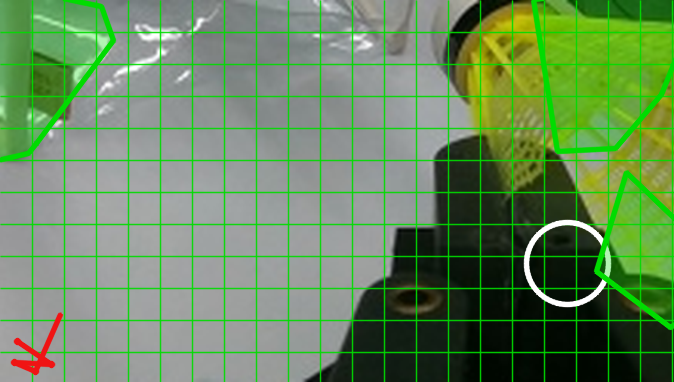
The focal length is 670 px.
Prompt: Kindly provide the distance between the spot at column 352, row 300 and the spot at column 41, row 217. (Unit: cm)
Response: 14.1 cm.

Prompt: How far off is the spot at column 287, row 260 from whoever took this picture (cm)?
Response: 31.7 cm.

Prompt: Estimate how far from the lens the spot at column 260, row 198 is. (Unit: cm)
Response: 33.4 cm.

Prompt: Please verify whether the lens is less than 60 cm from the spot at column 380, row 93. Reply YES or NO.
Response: YES.

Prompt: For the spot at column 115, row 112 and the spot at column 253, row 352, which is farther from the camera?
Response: The spot at column 115, row 112.

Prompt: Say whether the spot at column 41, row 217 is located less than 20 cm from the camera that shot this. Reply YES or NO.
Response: NO.

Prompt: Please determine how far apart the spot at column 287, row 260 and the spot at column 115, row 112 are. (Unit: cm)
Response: 12.0 cm.

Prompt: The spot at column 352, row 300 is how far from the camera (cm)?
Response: 30.9 cm.

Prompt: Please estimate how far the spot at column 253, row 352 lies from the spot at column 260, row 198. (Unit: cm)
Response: 7.8 cm.

